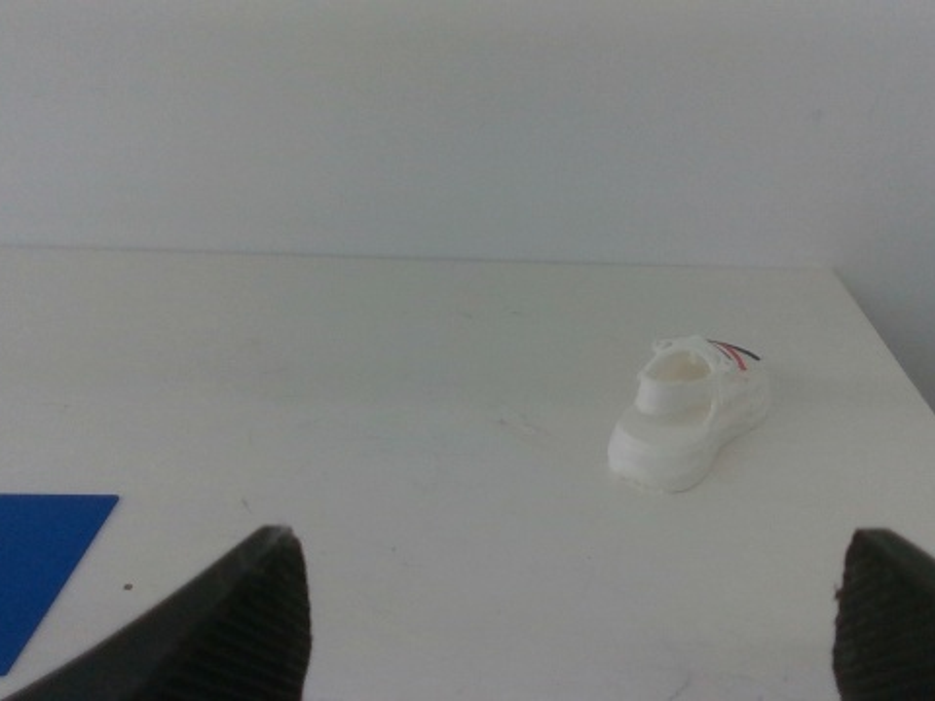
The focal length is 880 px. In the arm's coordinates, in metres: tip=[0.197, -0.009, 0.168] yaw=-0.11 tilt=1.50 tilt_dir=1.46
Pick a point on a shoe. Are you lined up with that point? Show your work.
Shoe: at (702, 396)
Where the gripper would land, going straight down: below the picture
Gap right in the picture ≈ 0.077 m
Gap up in the picture ≈ 0.287 m
Picture right, in the arm's axes = (cos(yaw), sin(yaw)) = (cos(-0.11), sin(-0.11)) = (0.994, -0.110)
Picture up, in the arm's axes = (-sin(yaw), cos(yaw)) = (0.110, 0.994)
Move = gap right × picture right + gap up × picture up = 0.077 × (0.994, -0.110) + 0.287 × (0.110, 0.994) = (0.108, 0.277) m
Target = tip + move = (0.197, -0.009) + (0.108, 0.277) = (0.305, 0.268) m
Length of the move = √(0.108² + 0.277²) = 0.297 m
Lined up (within 0.02 m)? 0.297 ≥ 0.02, so no
